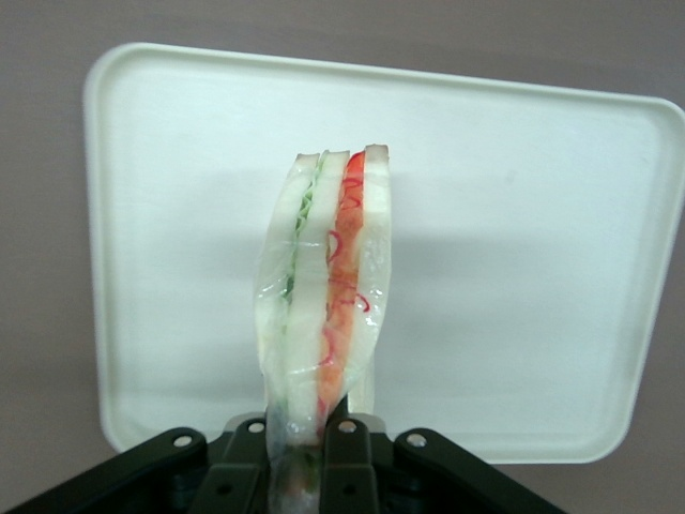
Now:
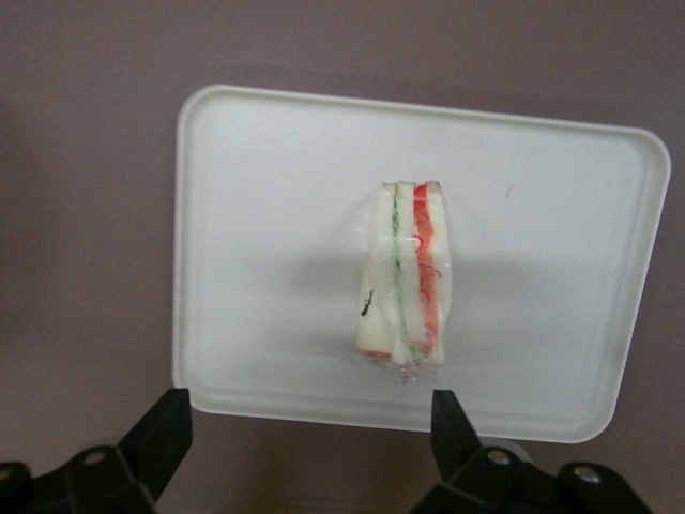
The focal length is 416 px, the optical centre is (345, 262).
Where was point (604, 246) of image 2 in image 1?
[617, 238]
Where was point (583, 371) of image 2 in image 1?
[594, 380]
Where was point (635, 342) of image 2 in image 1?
[649, 344]
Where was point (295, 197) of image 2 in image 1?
[250, 190]
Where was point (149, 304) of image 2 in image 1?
[65, 333]
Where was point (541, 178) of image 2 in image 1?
[547, 159]
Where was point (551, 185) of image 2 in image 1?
[559, 168]
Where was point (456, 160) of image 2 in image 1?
[448, 138]
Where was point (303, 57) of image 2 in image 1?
[252, 7]
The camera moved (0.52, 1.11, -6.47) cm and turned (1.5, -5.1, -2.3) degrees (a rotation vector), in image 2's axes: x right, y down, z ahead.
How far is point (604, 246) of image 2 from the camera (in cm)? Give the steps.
Match in image 1: (617, 238)
Lens distortion: small
Corrected for the turn = (617, 238) rotated by (-1.5, 5.1, 2.3) degrees = (674, 260)
Parallax in x = 674 − 604 = 70 px
Pixels from centre = 674 − 345 = 329 px
Depth = (focal length × move right − pixels from centre × move ahead) / parallax = (416 × 0.52 − 329 × (-6.47)) / 70 = (216.32 − (-2128.63)) / 70 = 2344.95 / 70 = 33.5 cm
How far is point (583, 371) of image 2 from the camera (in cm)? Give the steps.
Match in image 1: (594, 380)
Lens distortion: small
Corrected for the turn = (594, 380) rotated by (-1.5, 5.1, 2.3) degrees = (644, 411)
Parallax in x = 644 − 583 = 61 px
Pixels from centre = 644 − 345 = 299 px
Depth = (focal length × move right − pixels from centre × move ahead) / parallax = (416 × 0.52 − 299 × (-6.47)) / 61 = (216.32 − (-1934.53)) / 61 = 2150.85 / 61 = 35.3 cm
